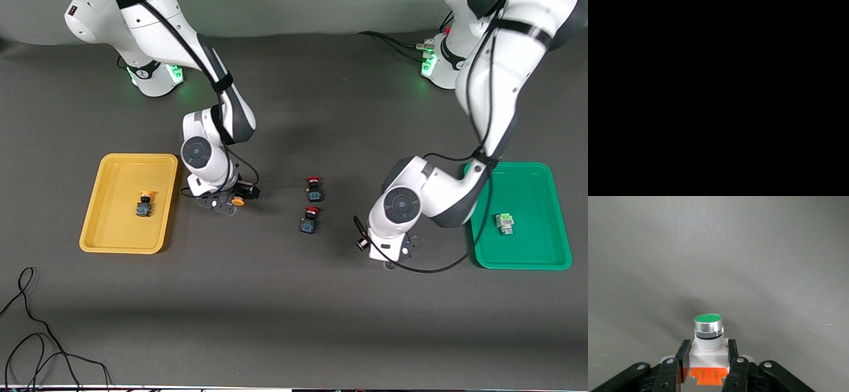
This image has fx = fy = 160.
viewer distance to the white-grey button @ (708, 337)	13.9 centimeters
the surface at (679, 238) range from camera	19.0 centimeters
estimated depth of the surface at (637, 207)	18.6 centimeters
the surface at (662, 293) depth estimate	20.5 centimeters
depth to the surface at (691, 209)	18.3 centimeters
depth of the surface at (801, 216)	17.9 centimeters
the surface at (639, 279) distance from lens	20.3 centimeters
